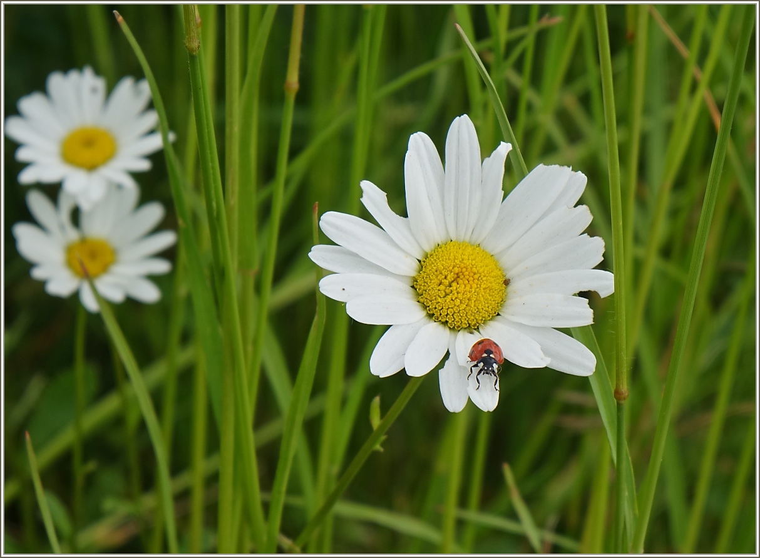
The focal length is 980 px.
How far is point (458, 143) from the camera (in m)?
0.148
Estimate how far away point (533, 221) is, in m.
0.148
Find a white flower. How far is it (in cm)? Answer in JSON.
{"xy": [469, 267], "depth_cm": 15.1}
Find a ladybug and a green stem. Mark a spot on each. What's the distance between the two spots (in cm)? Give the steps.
Ladybug: pixel (486, 360), depth ≈ 14.0 cm
Green stem: pixel (693, 281), depth ≈ 14.3 cm
Offset in the image plane ≈ 3.3 cm
Depth offset = 14.3 − 14.0 = 0.3 cm
Total distance = √(offset in the image plane² + depth offset²) = √(3.3² + 0.3²) = 3.3 cm
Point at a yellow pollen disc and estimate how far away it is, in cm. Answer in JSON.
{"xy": [461, 285], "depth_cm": 14.9}
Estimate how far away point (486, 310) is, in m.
0.148
